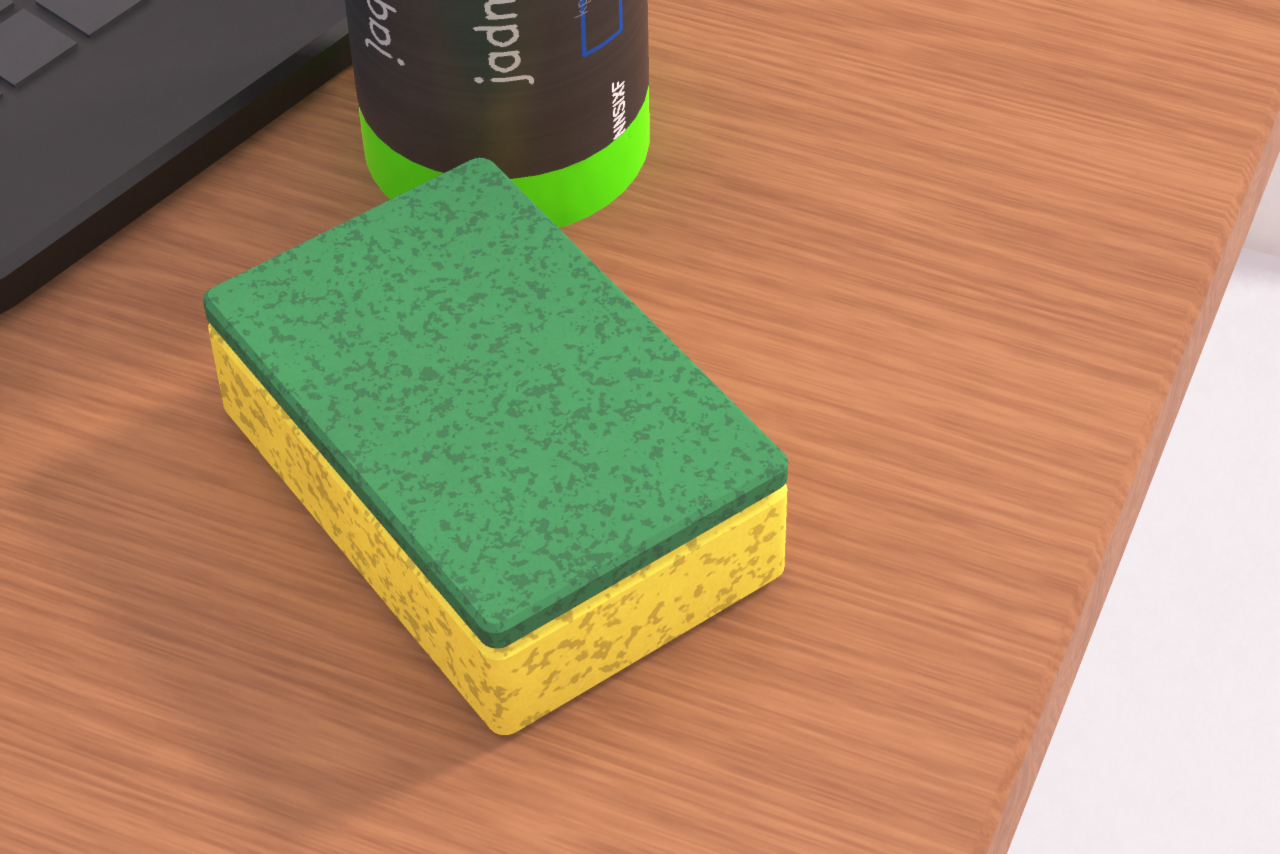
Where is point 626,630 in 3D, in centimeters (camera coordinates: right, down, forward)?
(-0.2, 3.3, 43.9)

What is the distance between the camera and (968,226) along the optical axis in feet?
1.69

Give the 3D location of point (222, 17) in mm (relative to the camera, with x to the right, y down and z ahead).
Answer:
(-82, -81, 540)

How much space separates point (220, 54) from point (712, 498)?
160 mm

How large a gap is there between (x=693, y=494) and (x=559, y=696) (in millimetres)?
39

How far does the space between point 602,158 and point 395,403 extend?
8.5 centimetres

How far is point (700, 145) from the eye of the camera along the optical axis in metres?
0.53

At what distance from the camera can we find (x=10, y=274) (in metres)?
0.50

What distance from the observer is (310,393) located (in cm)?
44.9

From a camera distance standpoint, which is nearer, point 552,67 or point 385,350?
point 385,350

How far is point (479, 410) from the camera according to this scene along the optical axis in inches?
17.56

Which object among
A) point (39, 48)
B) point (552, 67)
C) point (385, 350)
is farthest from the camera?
point (39, 48)

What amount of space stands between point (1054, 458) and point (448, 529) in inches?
4.46

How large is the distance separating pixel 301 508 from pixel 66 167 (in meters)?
0.09

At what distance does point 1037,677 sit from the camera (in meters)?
0.45

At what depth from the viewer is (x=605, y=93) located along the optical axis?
0.50 meters

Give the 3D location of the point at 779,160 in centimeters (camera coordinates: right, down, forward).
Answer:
(2.7, -5.1, 52.8)

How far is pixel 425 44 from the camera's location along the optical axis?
48.2 centimetres

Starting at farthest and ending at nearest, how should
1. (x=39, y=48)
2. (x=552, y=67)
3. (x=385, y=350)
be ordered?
(x=39, y=48) > (x=552, y=67) > (x=385, y=350)

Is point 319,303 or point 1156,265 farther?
point 1156,265

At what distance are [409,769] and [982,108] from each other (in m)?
0.19

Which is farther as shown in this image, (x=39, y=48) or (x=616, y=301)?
(x=39, y=48)

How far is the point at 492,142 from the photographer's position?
49.7cm
